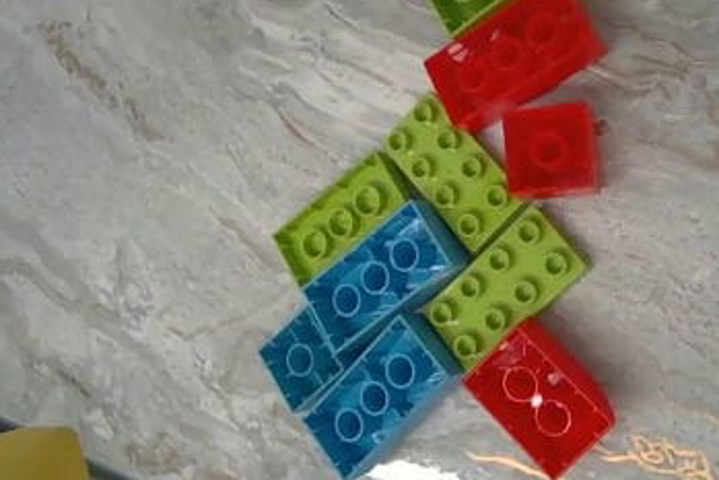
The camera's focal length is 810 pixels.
Is this statement false or true: the lime green lego at <528, 266> is not to the right of the lime square brick at <371, 192>?
a: false
b: true
=> a
Is the list [the lime square brick at <371, 192>, the lime green lego at <528, 266>] already sorted by image x from largest to smallest, with x growing rightward?
a: no
b: yes
=> a
